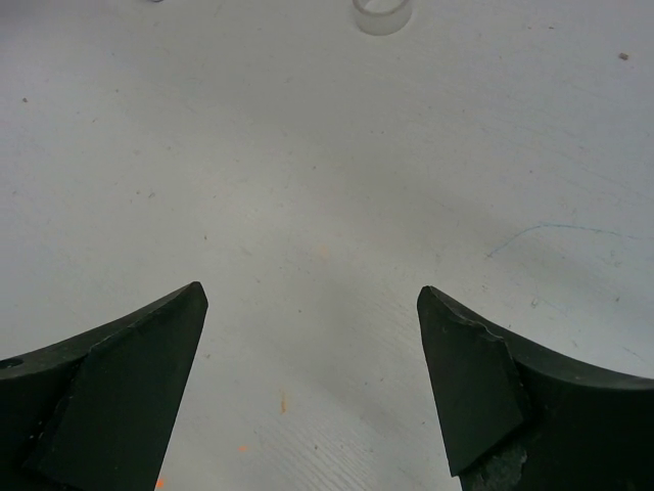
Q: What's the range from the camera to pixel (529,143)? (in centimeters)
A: 28.0 cm
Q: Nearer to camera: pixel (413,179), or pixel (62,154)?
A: pixel (413,179)
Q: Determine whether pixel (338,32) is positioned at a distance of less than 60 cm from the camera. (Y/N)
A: Y
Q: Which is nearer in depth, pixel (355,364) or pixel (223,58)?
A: pixel (355,364)
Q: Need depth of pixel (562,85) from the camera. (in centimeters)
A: 28.9 cm
